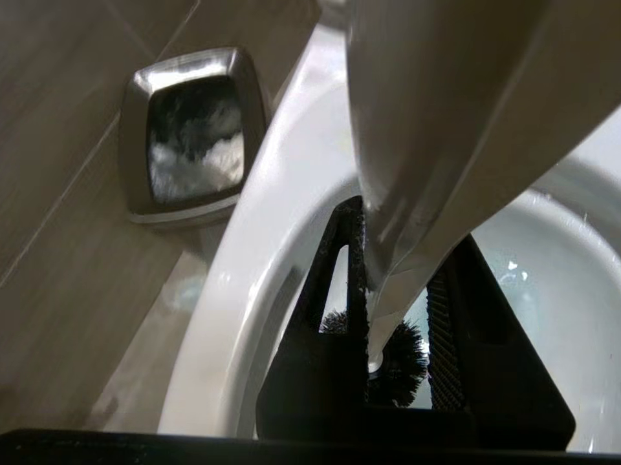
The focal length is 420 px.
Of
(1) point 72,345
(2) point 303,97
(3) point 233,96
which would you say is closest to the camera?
(2) point 303,97

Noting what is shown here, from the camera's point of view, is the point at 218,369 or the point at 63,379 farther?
the point at 63,379

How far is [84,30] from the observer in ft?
1.646

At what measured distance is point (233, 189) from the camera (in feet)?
1.576

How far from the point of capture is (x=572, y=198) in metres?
0.308

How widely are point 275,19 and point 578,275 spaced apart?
2.269ft

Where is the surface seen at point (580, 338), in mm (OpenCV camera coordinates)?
(233, 92, 336)

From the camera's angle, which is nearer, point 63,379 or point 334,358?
point 334,358

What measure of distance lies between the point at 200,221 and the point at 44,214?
0.214 meters

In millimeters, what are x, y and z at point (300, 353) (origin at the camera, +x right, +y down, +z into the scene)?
(-2, 23, 78)

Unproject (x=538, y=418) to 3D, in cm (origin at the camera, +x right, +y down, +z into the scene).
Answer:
(3.6, 3.0, 6.2)

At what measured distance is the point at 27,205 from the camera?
0.520 metres

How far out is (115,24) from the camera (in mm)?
530

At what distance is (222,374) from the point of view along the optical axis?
0.917 feet

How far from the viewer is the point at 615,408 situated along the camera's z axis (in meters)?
0.292

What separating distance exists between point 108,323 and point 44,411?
145mm

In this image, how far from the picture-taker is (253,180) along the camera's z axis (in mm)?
323

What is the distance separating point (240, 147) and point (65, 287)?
31.0cm

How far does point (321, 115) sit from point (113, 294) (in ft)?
1.711

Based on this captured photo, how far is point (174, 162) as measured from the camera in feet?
1.802

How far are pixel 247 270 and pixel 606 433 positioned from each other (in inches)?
11.65

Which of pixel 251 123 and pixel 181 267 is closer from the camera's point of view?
pixel 251 123

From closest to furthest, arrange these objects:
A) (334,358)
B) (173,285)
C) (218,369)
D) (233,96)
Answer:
(334,358)
(218,369)
(233,96)
(173,285)
